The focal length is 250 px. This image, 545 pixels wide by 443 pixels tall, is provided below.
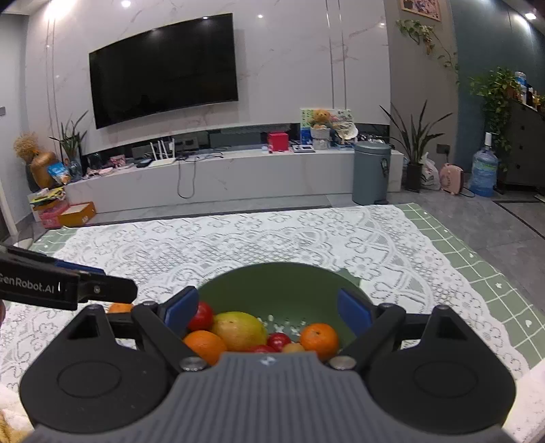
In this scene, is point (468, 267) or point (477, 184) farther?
point (477, 184)

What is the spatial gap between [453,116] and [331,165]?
137.0cm

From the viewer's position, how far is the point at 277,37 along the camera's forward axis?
1.474 metres

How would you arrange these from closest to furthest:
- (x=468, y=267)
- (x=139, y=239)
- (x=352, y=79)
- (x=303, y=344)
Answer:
(x=303, y=344)
(x=468, y=267)
(x=139, y=239)
(x=352, y=79)

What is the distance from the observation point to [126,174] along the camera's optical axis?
1.675 metres

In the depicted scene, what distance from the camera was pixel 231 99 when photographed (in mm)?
1627

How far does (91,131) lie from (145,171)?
781 millimetres

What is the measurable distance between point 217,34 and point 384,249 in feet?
5.836

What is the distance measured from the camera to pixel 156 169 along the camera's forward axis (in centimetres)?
166.9

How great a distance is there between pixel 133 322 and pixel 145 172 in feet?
6.120

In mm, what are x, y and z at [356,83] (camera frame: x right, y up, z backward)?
(674, 1119, -1647)

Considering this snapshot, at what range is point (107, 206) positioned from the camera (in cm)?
178.5

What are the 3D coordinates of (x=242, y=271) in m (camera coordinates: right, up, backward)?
(-0.031, -0.048, -0.290)

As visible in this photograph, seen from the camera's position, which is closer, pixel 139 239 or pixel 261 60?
pixel 139 239

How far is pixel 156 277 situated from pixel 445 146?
2.495 m

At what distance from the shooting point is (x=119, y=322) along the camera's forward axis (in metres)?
0.078

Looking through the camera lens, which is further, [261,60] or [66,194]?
[66,194]

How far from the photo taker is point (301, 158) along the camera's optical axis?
1677 millimetres

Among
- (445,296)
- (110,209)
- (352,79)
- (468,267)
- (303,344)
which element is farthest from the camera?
(110,209)

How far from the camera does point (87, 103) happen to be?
1.558 meters

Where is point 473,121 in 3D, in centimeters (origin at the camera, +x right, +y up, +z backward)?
(194.2, 102.4, -167.4)

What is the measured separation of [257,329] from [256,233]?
299 mm

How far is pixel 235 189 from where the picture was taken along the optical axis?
175.9 centimetres
